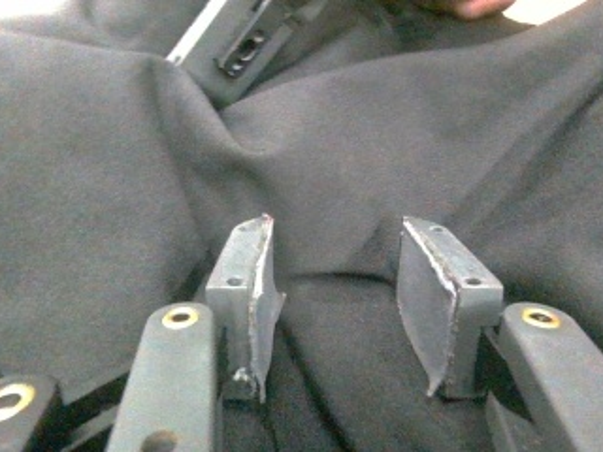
depth of the cloth at (87,189): 0.119 m
point (202,226) depth (from camera): 0.125 m
point (144,226) z distance from camera: 0.114 m
point (315,208) farther than point (534,328) by: 0.068 m
estimated depth of point (311,187): 0.139 m
deeper object, point (89,315) vs point (48,409): point (89,315)
